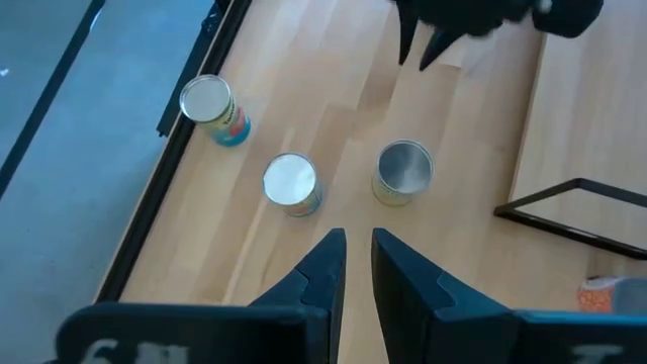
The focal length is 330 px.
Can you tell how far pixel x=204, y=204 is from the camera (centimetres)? 50.2 centimetres
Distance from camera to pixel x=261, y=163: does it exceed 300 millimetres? Yes
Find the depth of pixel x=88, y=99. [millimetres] 1512 millimetres
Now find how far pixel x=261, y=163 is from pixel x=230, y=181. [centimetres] 5.5 centimetres
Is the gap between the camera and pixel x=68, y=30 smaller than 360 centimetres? Yes
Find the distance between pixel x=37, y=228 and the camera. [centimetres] 138.0 centimetres
